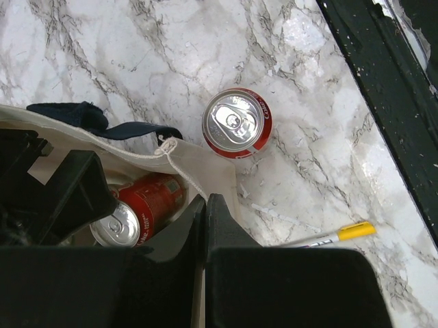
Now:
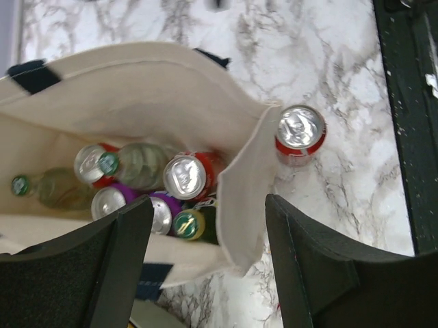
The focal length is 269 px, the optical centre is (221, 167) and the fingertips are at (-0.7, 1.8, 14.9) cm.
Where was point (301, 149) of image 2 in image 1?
[247, 148]
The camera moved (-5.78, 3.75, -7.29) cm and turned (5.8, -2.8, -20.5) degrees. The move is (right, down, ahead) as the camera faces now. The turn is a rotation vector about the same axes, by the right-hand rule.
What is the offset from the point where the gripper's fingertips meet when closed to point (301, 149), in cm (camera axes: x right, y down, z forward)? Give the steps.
In image 1: (247, 148)
Lens distortion: small
Without the rotation = (247, 148) rotated by (-5.8, 2.8, 20.5) degrees = (260, 187)
Parallax in x = 260 − 301 = -41 px
Pixels from centre = 260 − 221 = 39 px
Depth = (focal length × move right − pixels from centre × move ahead) ÷ parallax = (269 × (-5.78) − 39 × (-7.29)) ÷ (-41) = (-1554.82 − (-284.31)) ÷ (-41) = -1270.51 ÷ (-41) = 31.0 cm
Right of the camera = (x − centre x) × depth ÷ focal length = (301 − 221) × 31.0 ÷ 269 = 9.2 cm
Down from the camera = (y − centre y) × depth ÷ focal length = (149 − 167) × 31.0 ÷ 269 = -2.1 cm
From the fingertips = (right, down, depth) − fingertips = (9.2, -2.1, 31.0) − (-0.7, 1.8, 14.9) = (9.9, -3.9, 16.1) cm
Between the fingers? no
